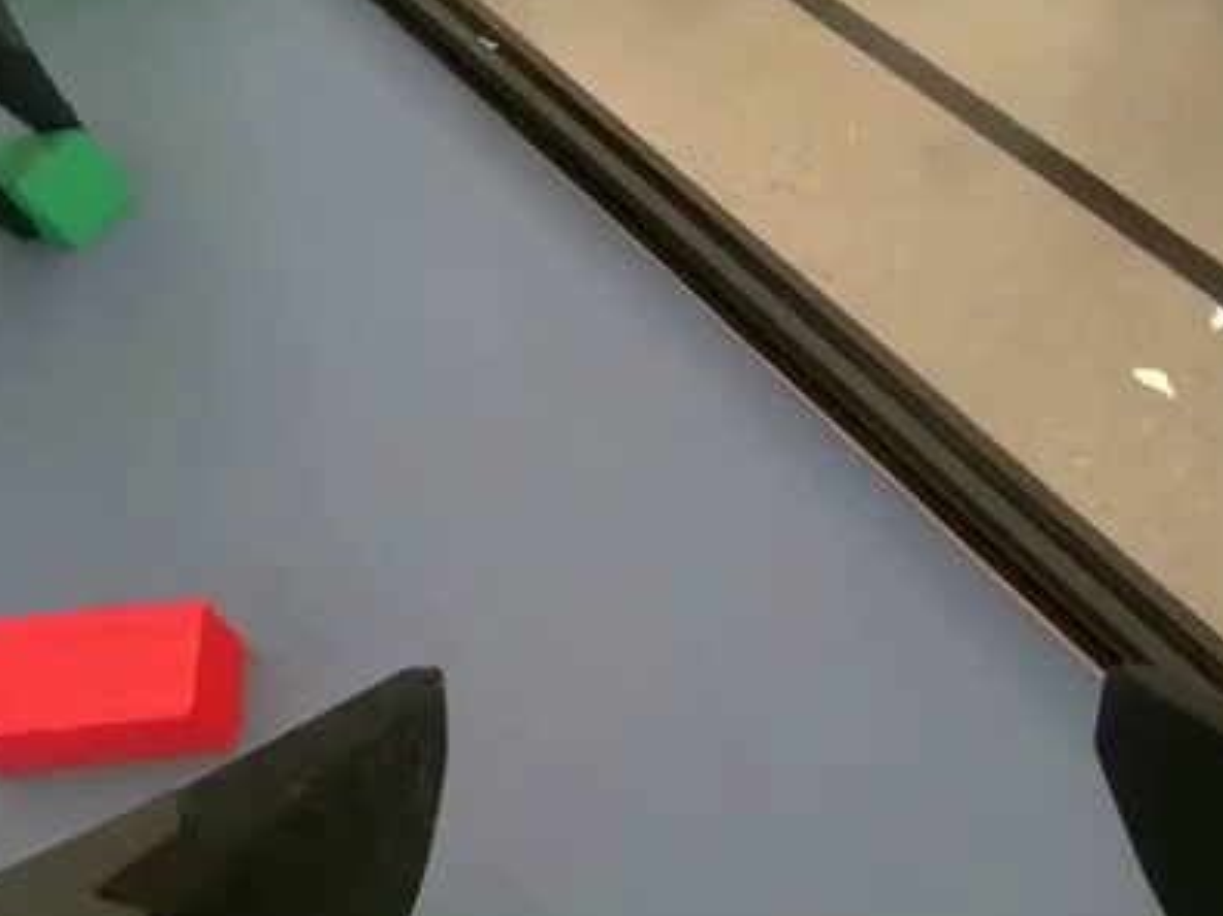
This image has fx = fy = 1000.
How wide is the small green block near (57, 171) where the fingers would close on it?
4.3 cm
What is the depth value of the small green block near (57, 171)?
32.3 cm
